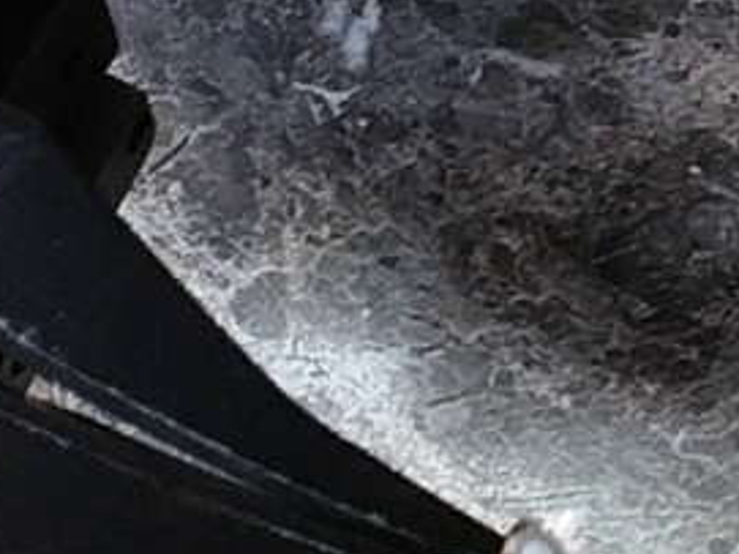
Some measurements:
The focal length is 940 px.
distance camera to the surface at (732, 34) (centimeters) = 16.2
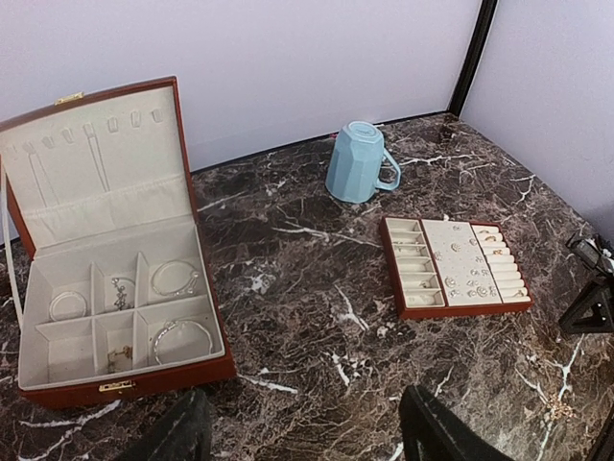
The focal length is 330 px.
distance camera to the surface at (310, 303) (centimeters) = 38.9
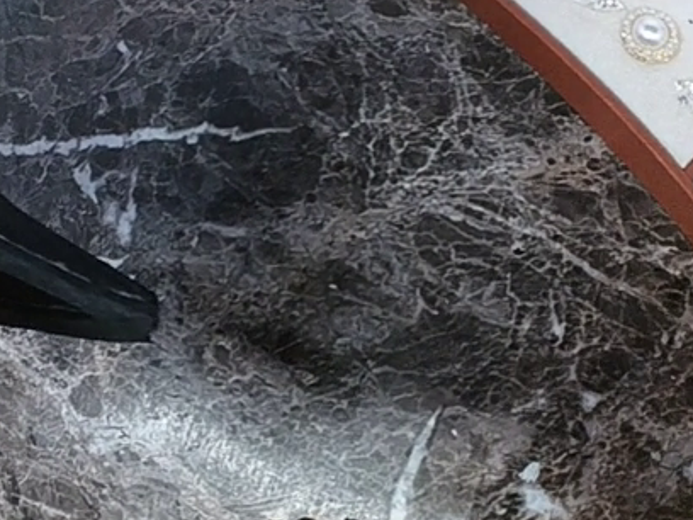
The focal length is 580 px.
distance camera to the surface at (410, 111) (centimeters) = 16.8
